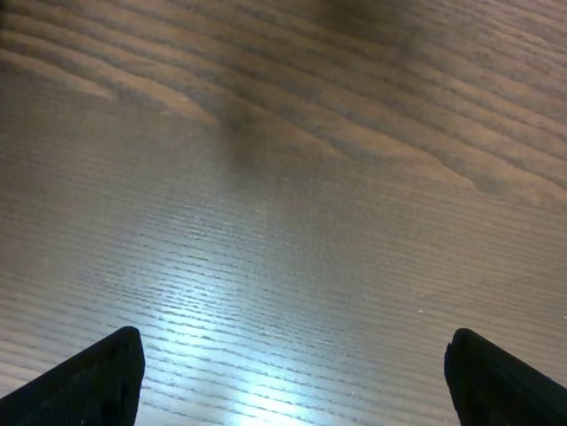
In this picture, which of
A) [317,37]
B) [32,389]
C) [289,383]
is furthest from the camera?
[289,383]

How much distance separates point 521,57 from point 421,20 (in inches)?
2.65

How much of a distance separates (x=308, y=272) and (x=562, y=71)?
0.201m

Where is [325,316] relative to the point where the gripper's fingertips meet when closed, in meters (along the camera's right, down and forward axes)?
(0.025, 0.031, 0.144)

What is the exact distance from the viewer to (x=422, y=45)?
0.741 ft

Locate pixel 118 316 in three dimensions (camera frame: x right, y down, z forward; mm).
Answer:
(-99, 62, 231)

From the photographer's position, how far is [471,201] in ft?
0.779

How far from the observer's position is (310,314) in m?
0.238

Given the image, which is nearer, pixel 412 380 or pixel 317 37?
pixel 317 37

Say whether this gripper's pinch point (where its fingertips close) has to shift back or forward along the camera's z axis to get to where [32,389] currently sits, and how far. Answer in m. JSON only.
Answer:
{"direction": "back", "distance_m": 0.031}

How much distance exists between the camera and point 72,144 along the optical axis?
0.721ft

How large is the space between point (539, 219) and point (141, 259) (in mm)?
250

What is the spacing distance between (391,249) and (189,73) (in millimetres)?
159

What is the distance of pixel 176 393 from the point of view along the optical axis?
0.238 meters

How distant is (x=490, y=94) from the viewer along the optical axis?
0.759ft

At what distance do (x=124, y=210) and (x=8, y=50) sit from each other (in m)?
0.106

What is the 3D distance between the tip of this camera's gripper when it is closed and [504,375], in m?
0.047

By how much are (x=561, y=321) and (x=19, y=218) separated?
345 mm

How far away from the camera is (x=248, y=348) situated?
23.8cm

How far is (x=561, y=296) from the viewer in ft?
0.811

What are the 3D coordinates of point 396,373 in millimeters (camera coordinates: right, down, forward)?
(73, 104, 246)

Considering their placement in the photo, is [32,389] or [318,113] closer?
[32,389]

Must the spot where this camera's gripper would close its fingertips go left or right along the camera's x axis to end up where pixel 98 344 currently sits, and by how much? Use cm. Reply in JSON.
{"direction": "left", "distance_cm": 4.0}

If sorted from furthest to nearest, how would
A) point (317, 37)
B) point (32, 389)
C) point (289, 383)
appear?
point (289, 383) → point (317, 37) → point (32, 389)

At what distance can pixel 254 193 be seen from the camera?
229mm

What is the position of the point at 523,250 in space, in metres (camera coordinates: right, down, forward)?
(0.155, 0.024, 0.242)

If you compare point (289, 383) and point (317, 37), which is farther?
point (289, 383)
